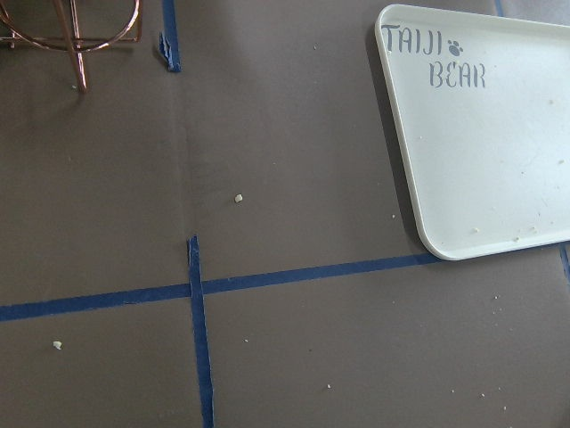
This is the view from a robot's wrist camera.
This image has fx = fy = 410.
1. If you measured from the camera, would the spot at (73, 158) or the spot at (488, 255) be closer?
the spot at (73, 158)
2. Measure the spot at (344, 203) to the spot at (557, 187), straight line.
10.9 in
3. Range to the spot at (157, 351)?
11.4 in
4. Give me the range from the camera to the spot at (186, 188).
12.7 in
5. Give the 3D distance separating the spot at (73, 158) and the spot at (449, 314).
13.5 in
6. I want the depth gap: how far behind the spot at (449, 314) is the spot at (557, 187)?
3.4 in
